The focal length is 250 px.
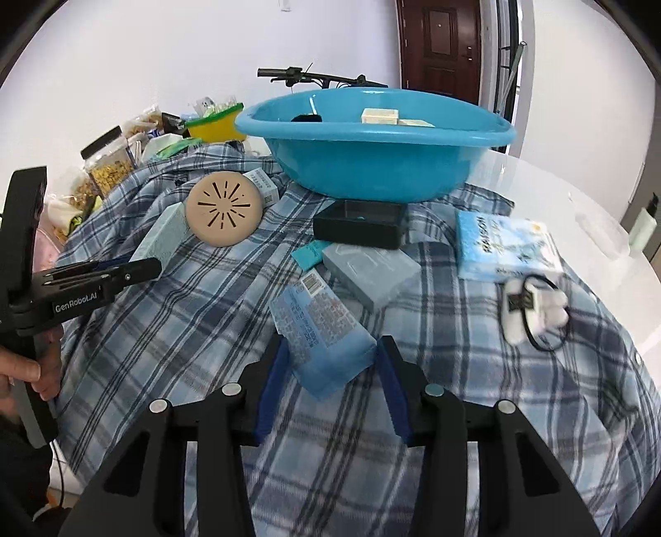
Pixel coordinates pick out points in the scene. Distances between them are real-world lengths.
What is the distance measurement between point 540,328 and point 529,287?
3.0 centimetres

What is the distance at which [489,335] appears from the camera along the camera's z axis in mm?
143

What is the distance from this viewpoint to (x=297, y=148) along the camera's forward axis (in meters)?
0.21

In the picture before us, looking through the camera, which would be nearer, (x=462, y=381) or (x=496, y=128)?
(x=462, y=381)

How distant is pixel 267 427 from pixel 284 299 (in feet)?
0.31

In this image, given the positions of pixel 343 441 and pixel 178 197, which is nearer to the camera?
pixel 343 441

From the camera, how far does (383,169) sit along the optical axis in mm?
197

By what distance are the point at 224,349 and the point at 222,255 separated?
0.11 metres

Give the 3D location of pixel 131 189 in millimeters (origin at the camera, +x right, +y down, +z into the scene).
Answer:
(-321, -141, 301)

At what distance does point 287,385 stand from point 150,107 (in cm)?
77.3

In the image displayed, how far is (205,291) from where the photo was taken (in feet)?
0.68

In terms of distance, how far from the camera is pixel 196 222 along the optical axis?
232 mm

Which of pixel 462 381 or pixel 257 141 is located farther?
pixel 257 141

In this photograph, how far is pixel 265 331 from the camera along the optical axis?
0.17 m

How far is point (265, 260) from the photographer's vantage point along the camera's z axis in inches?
8.80

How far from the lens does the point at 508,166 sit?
330 millimetres

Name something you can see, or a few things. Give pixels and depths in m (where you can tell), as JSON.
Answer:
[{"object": "black ring", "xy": [533, 311]}, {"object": "translucent blue packet", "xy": [320, 335], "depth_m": 0.129}, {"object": "plaid cloth", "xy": [186, 313], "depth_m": 0.193}, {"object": "black tray", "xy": [359, 225], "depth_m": 0.187}, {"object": "light blue RAISON pack", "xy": [506, 244], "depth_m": 0.156}, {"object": "grey-blue flat box", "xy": [372, 271], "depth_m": 0.179}]

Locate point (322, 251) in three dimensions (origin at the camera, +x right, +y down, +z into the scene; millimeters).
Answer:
(-5, -19, 200)
